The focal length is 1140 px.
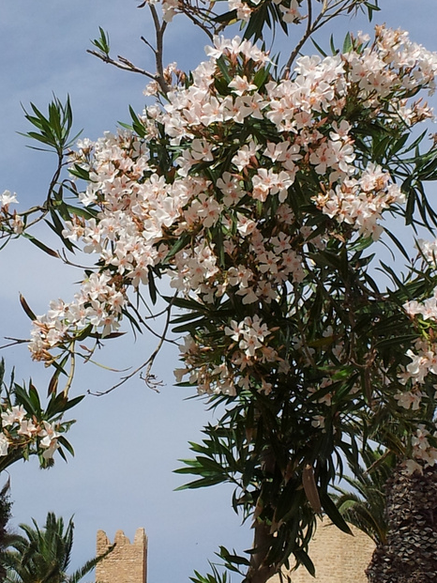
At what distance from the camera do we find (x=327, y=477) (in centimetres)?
508

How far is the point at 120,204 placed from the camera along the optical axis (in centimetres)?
524

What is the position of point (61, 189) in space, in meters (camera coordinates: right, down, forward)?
(-0.79, -0.52, 5.72)

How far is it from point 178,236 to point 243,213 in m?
0.32

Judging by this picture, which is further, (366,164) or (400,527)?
(400,527)

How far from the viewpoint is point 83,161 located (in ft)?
18.9

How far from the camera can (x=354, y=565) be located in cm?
3053

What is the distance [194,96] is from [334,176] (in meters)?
0.65

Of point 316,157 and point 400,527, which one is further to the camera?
point 400,527

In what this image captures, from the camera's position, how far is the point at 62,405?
4.94 metres

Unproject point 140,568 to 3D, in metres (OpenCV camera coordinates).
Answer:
(-2.24, 7.91, 32.74)

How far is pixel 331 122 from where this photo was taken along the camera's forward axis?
4.71 meters

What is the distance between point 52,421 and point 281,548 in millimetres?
1175

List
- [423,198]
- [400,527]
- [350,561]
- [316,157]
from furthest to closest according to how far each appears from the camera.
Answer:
1. [350,561]
2. [400,527]
3. [423,198]
4. [316,157]

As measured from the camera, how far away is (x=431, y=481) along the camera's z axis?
16.0 m

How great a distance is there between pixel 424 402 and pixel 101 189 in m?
1.77

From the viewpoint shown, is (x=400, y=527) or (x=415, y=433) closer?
(x=415, y=433)

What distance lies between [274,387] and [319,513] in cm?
59

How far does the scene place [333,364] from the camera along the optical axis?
17.0 feet

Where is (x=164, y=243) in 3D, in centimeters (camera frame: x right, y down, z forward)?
(-23, -21, 488)

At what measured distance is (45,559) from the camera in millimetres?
24180

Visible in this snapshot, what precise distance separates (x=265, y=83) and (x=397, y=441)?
1.81 m

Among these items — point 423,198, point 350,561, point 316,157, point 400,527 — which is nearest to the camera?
point 316,157
